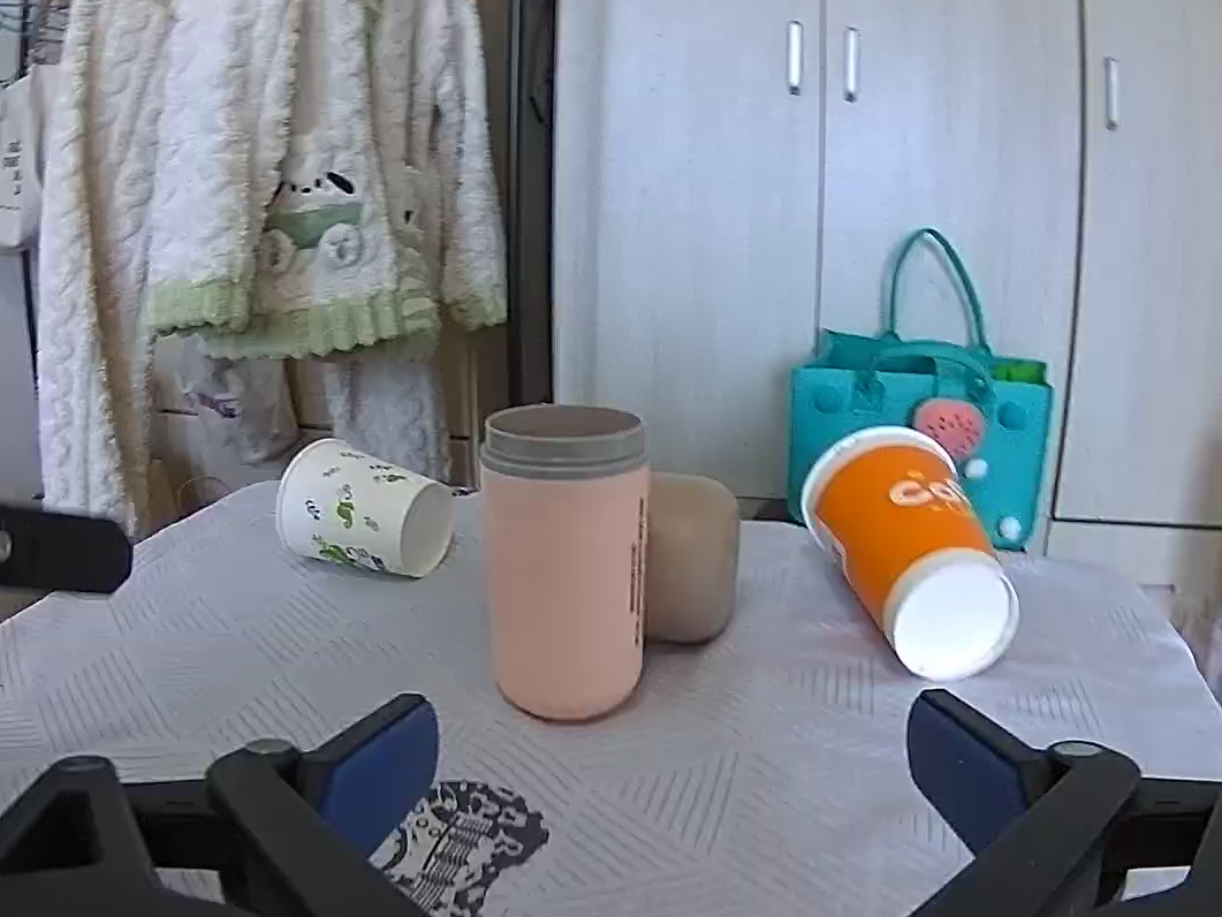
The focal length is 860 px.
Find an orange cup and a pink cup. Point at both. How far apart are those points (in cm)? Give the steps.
Orange cup: at (879, 501), depth ~ 40.2 cm
Pink cup: at (566, 475), depth ~ 28.6 cm
Gap in the image plane ~ 13.6 cm
Depth gap = 40.2 - 28.6 = 11.6 cm
Straight-line distance = sqrt(gap in the image plane**2 + depth gap**2) = sqrt(13.6**2 + 11.6**2) = 17.9 cm
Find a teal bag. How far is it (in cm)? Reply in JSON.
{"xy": [860, 381], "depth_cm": 90.0}
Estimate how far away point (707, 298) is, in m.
1.097
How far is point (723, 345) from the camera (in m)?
1.113
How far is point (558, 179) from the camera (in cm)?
107.5
